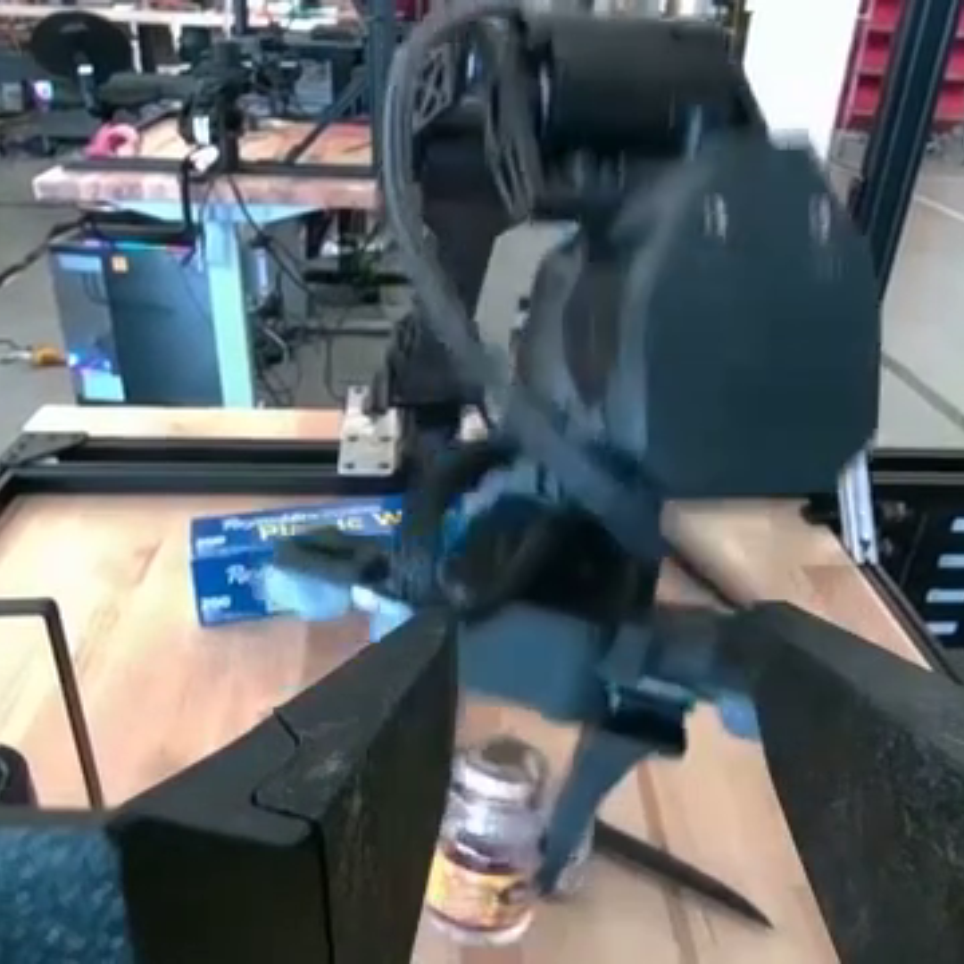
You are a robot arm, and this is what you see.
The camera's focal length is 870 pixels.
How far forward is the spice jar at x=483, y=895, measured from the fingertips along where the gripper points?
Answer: 12.1 centimetres
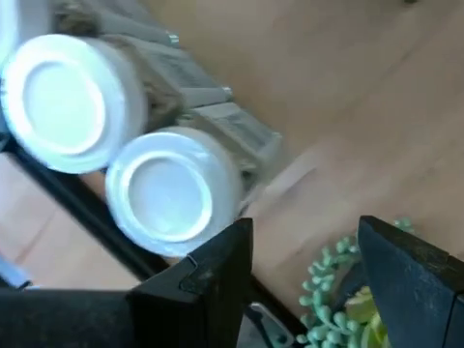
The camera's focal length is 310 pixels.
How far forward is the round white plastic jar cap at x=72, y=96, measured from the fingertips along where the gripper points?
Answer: 0.5 centimetres
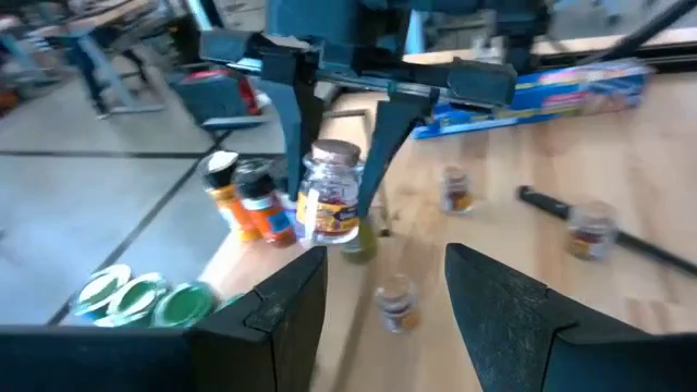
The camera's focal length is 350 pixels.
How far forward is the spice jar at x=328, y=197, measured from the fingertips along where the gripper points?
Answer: 9.7 centimetres
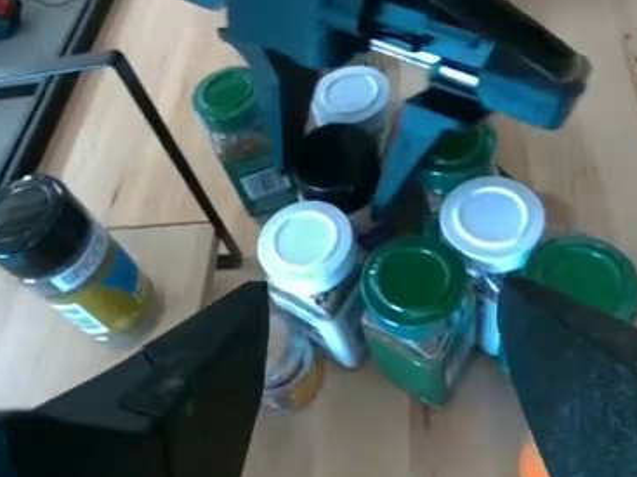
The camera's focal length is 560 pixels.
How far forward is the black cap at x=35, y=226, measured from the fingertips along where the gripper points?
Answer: 12.5 centimetres
